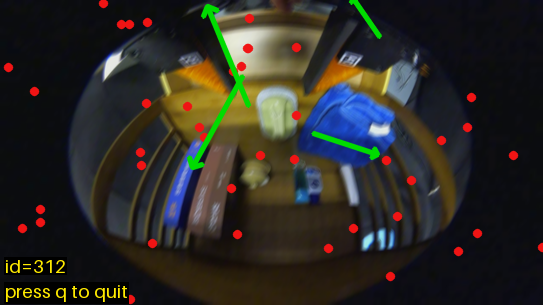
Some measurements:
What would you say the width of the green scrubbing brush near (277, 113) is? Probably around 3 inches.
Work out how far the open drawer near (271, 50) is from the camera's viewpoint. Roughly 10 inches from the viewpoint.
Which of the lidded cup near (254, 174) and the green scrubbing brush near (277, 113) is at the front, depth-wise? The green scrubbing brush is nearer.
